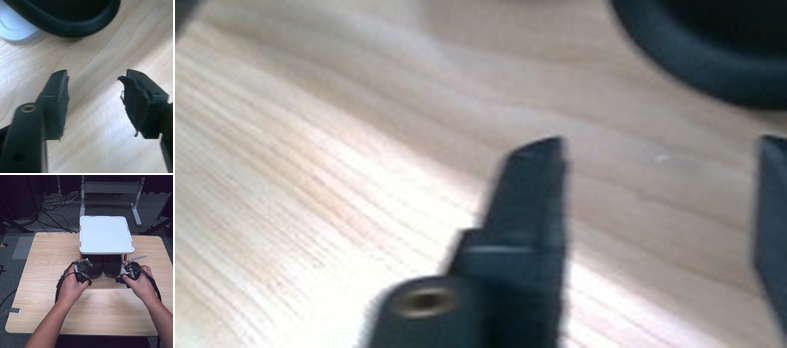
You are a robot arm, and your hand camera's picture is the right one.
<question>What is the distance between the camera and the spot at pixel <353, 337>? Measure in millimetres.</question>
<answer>The distance between the lens and the spot at pixel <353, 337> is 197 mm.</answer>
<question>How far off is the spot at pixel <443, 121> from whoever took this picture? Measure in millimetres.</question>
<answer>Seen from the camera, the spot at pixel <443, 121> lies at a depth of 206 mm.</answer>
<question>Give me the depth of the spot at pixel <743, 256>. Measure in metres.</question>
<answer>The depth of the spot at pixel <743, 256> is 0.165 m.</answer>
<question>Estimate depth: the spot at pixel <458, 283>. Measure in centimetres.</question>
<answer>The distance between the lens and the spot at pixel <458, 283> is 7.4 cm.</answer>
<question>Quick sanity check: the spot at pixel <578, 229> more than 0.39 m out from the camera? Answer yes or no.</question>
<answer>no</answer>
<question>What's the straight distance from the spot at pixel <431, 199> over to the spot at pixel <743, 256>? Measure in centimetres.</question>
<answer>Taking depth into account, the spot at pixel <431, 199> and the spot at pixel <743, 256> are 9.1 cm apart.</answer>
